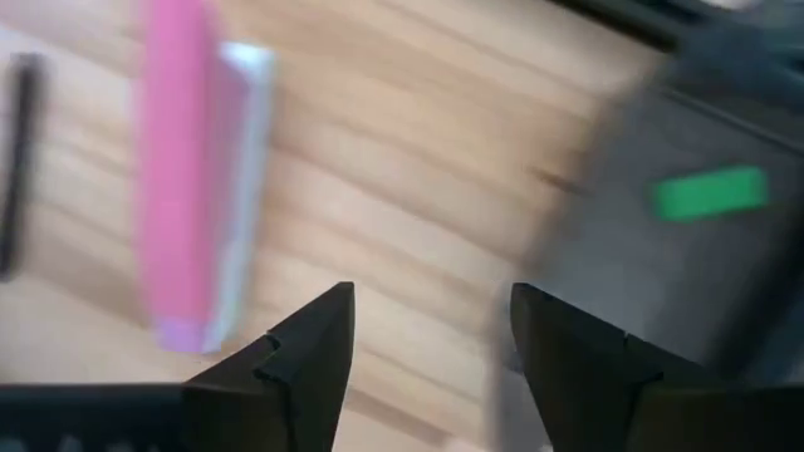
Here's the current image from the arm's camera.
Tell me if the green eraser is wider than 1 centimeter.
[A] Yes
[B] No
[A] Yes
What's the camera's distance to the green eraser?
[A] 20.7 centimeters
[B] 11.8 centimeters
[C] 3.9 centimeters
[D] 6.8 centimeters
[A] 20.7 centimeters
